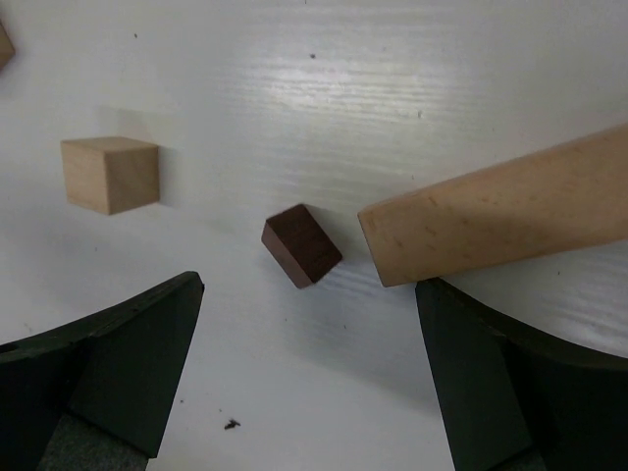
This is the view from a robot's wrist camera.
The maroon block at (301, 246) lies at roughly 14.7 centimeters from the camera.
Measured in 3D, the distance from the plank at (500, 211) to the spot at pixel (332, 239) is 6.7 centimeters.
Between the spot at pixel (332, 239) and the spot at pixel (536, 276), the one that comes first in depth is the spot at pixel (536, 276).
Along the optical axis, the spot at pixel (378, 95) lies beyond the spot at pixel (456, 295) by 2.2 centimeters.
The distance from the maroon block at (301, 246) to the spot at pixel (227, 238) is 5.4 centimeters.
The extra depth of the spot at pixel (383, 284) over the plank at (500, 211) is 2.2 centimeters.
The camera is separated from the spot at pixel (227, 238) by 18.6 centimeters.
